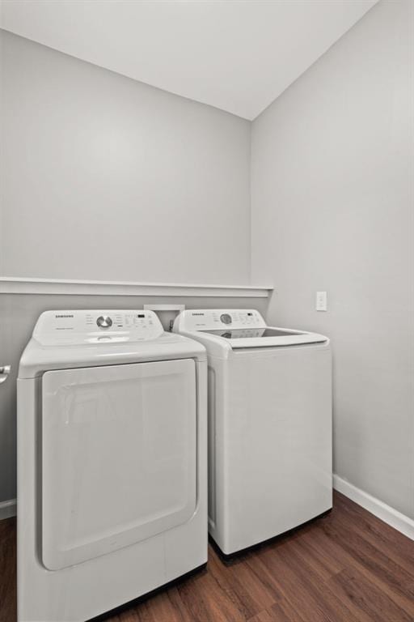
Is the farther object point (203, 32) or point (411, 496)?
point (203, 32)

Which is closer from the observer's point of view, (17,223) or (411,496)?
(411,496)

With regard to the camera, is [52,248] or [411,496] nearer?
[411,496]

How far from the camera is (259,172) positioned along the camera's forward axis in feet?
7.37

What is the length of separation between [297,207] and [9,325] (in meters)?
1.75

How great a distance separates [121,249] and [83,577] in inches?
59.1

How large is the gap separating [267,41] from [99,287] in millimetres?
1596

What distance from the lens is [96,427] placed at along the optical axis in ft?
3.14

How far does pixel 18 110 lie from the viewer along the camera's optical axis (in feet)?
5.21

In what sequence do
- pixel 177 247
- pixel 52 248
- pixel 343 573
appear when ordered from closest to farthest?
pixel 343 573, pixel 52 248, pixel 177 247

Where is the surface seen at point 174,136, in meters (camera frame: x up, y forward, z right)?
(1.14, 2.02, -0.21)

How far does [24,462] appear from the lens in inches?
34.8

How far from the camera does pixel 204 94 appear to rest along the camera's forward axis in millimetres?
2031

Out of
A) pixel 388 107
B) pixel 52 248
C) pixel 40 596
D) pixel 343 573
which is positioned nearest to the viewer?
pixel 40 596

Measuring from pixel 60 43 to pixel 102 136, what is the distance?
465mm

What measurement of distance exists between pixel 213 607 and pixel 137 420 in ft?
2.22

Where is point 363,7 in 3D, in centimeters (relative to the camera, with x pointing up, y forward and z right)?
(143, 146, 74)

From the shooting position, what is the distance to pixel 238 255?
7.49 ft

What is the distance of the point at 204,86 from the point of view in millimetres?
1961

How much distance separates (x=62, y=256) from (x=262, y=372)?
124 cm

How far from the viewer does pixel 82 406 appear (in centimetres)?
94

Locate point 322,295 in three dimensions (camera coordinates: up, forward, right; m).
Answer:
(0.09, 1.76, 0.66)

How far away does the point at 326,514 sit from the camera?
148cm
